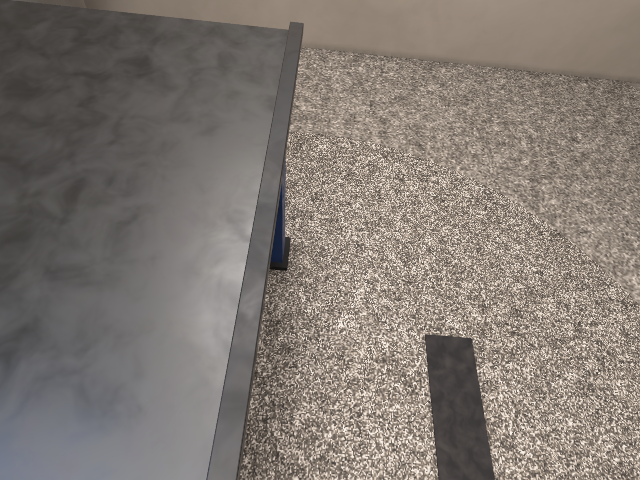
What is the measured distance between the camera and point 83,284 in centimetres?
50.1

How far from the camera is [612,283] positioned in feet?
5.189

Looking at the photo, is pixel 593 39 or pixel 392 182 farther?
pixel 593 39

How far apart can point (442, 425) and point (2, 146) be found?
1.299 meters

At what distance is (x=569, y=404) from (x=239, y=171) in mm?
1345

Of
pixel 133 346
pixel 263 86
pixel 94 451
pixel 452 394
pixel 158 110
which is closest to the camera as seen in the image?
pixel 94 451

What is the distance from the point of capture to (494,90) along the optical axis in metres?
2.241

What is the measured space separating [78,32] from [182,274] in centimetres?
62.6

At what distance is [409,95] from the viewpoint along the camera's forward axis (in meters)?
2.154

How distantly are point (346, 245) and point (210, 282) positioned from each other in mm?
1096

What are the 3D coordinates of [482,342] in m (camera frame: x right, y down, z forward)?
(0.580, 0.366, 1.401)

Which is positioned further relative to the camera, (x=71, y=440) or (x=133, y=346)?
(x=133, y=346)

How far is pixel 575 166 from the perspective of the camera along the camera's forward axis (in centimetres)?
194.4

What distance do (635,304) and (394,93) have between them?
4.844 ft

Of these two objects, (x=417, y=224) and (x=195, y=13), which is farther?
(x=195, y=13)

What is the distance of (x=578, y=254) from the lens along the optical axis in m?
1.648

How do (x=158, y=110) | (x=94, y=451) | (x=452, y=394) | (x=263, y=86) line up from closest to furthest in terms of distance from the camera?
(x=94, y=451) < (x=158, y=110) < (x=263, y=86) < (x=452, y=394)

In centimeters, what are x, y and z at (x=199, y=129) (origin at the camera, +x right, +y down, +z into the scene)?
(-20.6, -18.9, 67.2)

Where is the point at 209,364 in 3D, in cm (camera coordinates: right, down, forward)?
(-12.9, 14.6, 45.9)

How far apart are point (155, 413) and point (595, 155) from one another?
7.605 ft

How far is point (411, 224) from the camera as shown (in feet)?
5.468

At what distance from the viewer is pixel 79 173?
0.599 meters

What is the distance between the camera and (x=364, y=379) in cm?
129.8
